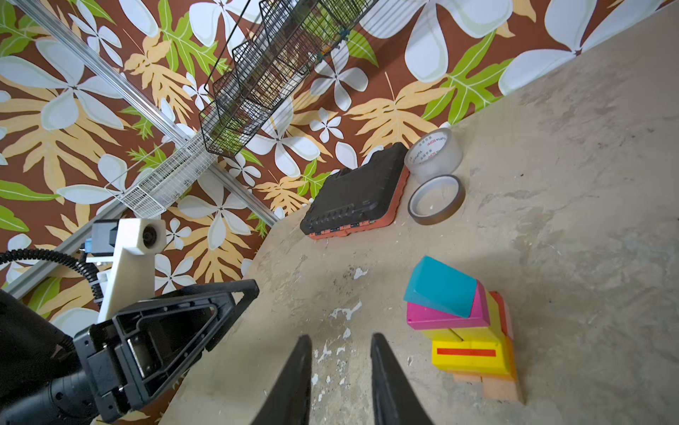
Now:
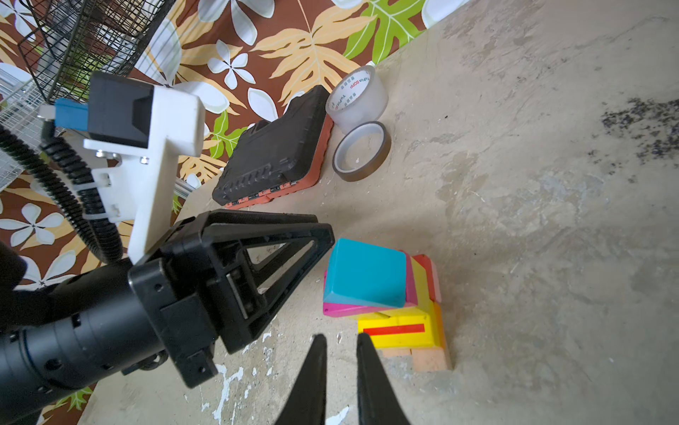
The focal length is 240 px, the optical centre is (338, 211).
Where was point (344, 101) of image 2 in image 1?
[421, 155]
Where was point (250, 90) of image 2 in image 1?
[338, 144]
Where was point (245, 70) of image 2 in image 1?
[337, 129]
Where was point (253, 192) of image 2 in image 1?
[335, 226]
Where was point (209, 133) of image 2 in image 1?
[299, 175]
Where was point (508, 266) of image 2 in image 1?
[586, 316]
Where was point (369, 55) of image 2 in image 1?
[445, 117]
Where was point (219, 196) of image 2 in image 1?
[305, 226]
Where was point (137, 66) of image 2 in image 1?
[262, 127]
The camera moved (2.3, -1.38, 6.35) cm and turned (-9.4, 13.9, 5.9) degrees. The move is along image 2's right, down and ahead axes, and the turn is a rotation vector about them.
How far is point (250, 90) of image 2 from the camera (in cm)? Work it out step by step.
In image 1: (338, 144)
Lens distortion: small, but non-square pixels can throw off triangulation
Depth ≈ 57.1 cm
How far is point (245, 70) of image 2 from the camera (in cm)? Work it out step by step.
In image 1: (337, 129)
Lens distortion: small, but non-square pixels can throw off triangulation
Depth ≈ 53.3 cm
